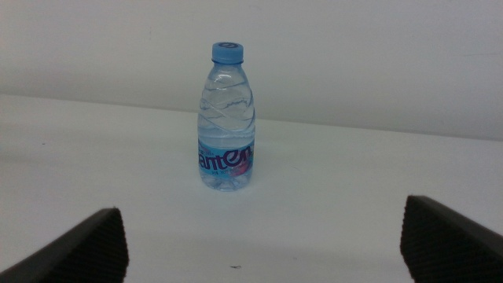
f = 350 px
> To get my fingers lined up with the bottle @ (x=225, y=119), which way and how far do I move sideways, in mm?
The side offset from the fingertips to the bottle @ (x=225, y=119) works out to 32 mm to the left.
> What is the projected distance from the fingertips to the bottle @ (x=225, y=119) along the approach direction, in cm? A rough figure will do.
The along-axis distance from the fingertips to the bottle @ (x=225, y=119) works out to 24 cm.
